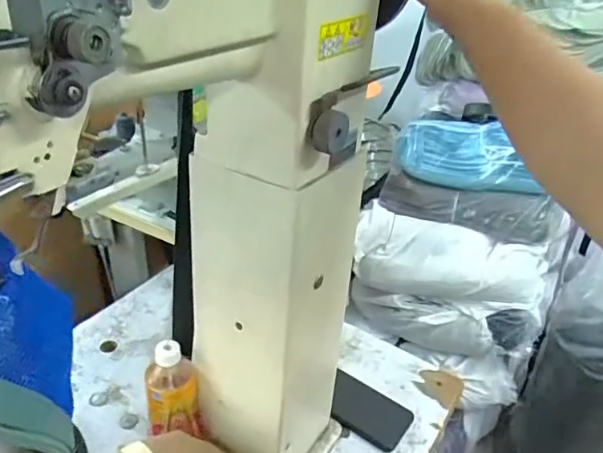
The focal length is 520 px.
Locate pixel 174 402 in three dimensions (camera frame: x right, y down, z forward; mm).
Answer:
(-165, 228, 669)

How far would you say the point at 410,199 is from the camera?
149.4cm

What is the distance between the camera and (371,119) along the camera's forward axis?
2009 mm

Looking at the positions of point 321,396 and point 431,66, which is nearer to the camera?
point 321,396

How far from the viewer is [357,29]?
1.566 feet

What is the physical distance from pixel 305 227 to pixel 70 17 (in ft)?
1.071

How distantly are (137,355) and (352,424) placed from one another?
373 mm

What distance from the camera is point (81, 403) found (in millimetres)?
787

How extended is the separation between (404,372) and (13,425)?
71.5 centimetres

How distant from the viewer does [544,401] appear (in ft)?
4.731

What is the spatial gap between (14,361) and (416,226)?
1.249m

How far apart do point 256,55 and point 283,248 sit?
19.8 cm

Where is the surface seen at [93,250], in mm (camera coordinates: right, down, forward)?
(-571, 65, 1406)

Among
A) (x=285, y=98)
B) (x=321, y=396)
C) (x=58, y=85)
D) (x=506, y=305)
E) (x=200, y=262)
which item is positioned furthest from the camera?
(x=506, y=305)

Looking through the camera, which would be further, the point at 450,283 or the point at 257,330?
the point at 450,283

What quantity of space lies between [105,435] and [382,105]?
1.492m

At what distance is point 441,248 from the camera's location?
1.402m

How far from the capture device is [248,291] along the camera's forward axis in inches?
22.50

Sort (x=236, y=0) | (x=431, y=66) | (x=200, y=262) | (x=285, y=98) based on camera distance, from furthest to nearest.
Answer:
(x=431, y=66) → (x=200, y=262) → (x=285, y=98) → (x=236, y=0)

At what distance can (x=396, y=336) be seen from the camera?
4.915 feet

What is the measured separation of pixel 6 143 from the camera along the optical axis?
0.861 feet

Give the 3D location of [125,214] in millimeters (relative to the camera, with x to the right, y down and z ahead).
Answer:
(-426, -30, 1246)

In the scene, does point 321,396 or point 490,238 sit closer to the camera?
point 321,396
